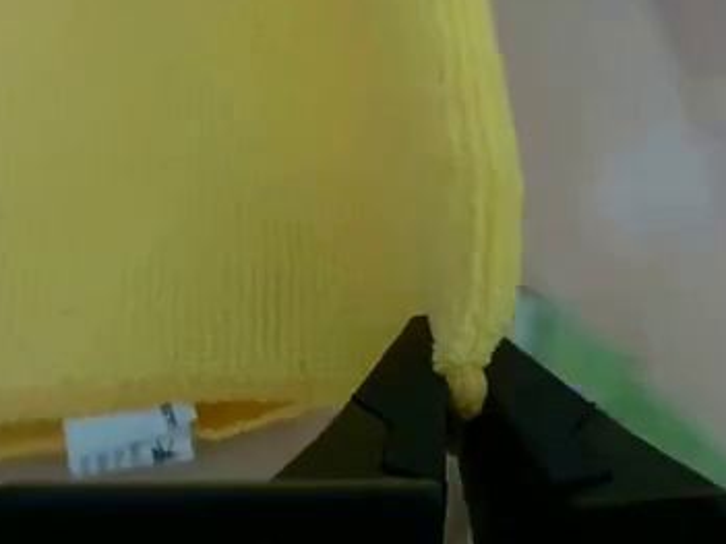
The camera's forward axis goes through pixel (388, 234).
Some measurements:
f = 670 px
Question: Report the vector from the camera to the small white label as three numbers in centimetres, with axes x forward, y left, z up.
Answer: (12.3, 4.9, -3.8)

